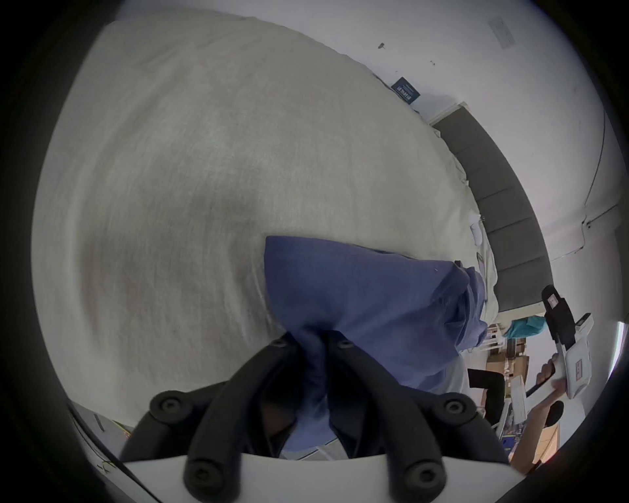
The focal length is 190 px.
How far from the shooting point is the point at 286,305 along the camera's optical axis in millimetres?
109

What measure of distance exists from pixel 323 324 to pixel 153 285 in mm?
103

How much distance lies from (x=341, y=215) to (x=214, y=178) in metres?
0.109

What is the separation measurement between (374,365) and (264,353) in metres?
0.050

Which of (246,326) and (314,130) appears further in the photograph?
(314,130)

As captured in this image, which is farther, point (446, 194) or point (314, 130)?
point (446, 194)

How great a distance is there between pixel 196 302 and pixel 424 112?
1.419 metres

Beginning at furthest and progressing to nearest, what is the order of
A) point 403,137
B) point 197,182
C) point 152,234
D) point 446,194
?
point 446,194 → point 403,137 → point 197,182 → point 152,234

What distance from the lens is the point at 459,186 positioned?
54.7cm

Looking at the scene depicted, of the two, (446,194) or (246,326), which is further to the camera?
(446,194)

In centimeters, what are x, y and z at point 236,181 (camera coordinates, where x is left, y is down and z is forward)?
(5.5, -4.9, 11.6)

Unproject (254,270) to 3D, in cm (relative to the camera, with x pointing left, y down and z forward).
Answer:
(3.8, 1.1, 11.0)

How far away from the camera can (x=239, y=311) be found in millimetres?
99

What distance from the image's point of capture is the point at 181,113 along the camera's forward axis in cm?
9.8

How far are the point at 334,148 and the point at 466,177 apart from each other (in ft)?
2.878

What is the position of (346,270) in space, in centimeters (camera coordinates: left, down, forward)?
(-2.2, 1.3, 12.5)

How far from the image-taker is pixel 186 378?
0.071m

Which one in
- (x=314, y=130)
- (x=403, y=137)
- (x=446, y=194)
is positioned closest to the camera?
(x=314, y=130)

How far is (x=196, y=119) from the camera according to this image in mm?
106

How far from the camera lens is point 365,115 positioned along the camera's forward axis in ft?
0.881

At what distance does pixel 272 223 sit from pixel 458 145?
1.119 meters

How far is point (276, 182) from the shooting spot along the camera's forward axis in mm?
135

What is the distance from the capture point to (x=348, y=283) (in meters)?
0.123
